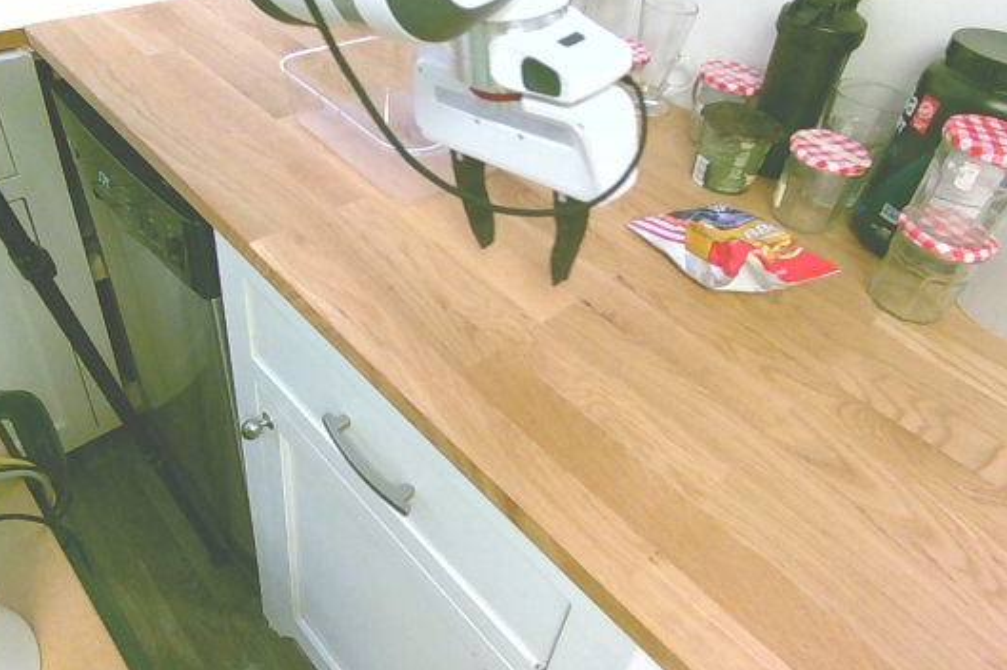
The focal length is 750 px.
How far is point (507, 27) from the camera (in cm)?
48.2
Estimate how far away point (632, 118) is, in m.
0.50
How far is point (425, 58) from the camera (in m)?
0.58
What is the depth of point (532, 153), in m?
0.54
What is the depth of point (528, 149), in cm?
54.1
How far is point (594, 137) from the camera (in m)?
0.48
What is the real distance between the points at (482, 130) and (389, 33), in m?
0.16
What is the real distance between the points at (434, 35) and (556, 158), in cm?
14.6
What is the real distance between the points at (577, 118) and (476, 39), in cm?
8.5
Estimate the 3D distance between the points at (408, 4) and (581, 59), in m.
0.13
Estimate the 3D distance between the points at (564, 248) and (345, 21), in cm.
24.0
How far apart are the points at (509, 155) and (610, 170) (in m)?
0.09
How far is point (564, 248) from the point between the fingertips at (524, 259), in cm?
6.8
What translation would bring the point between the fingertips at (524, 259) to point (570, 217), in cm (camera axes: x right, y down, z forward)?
2.7, -3.2, -8.1
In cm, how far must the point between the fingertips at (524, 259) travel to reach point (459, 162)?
9.9
